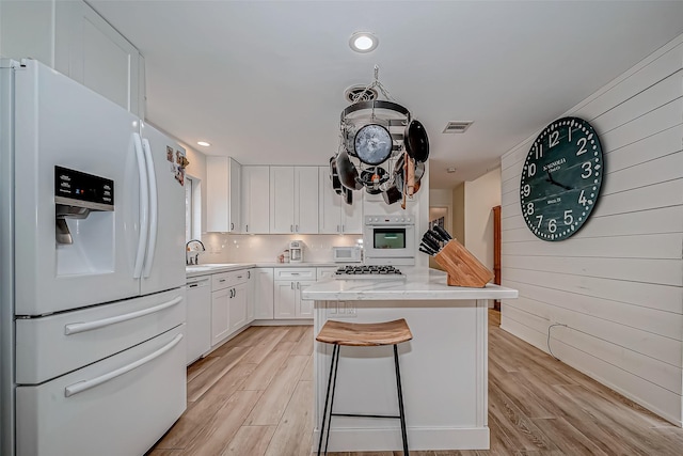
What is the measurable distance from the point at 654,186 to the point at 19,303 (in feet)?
11.2

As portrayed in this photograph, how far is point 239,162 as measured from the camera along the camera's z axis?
484 cm

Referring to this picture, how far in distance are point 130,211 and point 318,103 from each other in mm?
1747

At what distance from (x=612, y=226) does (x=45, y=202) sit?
11.3 ft

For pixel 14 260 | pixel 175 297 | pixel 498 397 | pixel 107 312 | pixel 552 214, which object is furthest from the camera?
pixel 552 214

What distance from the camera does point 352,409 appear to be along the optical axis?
183 cm

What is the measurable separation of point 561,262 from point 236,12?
337 cm

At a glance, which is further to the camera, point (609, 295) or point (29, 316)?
point (609, 295)

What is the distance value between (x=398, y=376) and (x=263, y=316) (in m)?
3.48

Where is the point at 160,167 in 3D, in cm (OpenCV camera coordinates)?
(-102, -34, 186)

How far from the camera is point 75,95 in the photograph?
4.40ft

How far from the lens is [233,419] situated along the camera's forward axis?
2.17 meters

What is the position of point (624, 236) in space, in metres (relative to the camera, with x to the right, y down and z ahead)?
(2.08, 0.06, 2.42)

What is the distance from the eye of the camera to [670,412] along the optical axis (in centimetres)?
206

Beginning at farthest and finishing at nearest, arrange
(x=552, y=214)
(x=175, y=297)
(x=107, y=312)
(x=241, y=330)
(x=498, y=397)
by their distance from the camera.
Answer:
(x=241, y=330) → (x=552, y=214) → (x=498, y=397) → (x=175, y=297) → (x=107, y=312)

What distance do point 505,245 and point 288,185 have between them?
3148mm

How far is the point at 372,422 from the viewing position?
182 centimetres

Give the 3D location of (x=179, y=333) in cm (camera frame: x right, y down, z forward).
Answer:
(-102, 66, 207)

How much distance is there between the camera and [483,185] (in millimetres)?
6215

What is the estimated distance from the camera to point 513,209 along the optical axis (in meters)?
4.09

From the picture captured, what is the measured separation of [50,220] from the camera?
1.24 metres

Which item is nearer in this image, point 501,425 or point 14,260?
point 14,260

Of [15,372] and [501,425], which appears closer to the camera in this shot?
[15,372]
